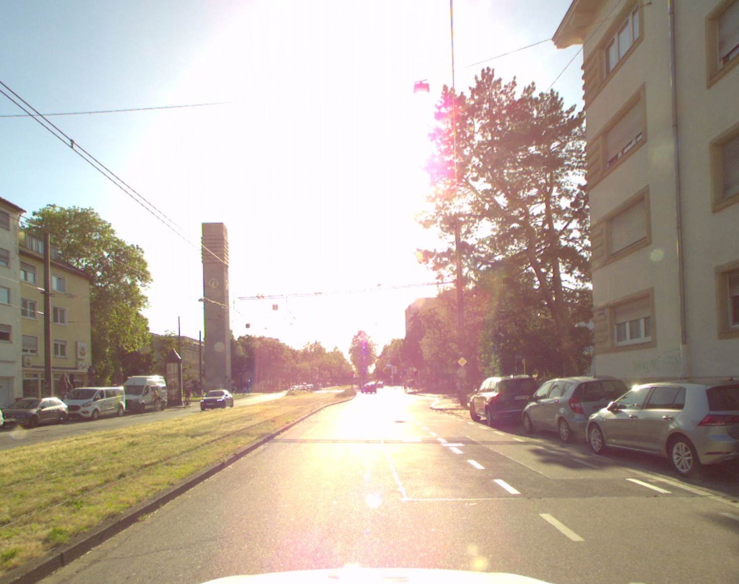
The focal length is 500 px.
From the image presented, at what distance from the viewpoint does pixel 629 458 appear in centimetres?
906

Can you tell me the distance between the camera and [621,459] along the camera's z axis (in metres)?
8.99

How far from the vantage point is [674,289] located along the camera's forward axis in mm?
14581

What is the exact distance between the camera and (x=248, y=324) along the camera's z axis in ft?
110

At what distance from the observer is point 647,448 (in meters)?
8.25

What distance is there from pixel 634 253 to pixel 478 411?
7682mm

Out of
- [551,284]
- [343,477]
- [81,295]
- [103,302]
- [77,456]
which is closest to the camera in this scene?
[343,477]

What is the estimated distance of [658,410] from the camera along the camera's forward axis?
26.5 feet

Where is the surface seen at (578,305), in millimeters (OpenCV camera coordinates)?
(13136, 981, 32029)

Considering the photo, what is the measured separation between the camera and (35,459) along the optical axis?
9241 mm

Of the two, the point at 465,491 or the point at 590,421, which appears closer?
the point at 465,491

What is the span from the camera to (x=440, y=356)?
178 ft

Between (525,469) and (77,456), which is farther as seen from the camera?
(77,456)

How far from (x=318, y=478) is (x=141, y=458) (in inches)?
147

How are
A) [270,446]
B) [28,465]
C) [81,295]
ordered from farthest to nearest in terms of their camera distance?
[81,295], [270,446], [28,465]

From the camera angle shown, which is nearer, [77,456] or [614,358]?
[77,456]

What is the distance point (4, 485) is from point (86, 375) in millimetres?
46049

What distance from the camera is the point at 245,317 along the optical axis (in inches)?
1188

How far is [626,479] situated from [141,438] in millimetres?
11502

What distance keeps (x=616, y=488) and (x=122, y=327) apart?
2209 inches

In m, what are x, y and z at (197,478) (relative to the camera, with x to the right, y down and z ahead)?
(-2.70, 2.87, 7.37)

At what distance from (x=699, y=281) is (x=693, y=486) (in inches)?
334

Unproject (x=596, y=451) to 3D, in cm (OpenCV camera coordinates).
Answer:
(467, 325, 993)
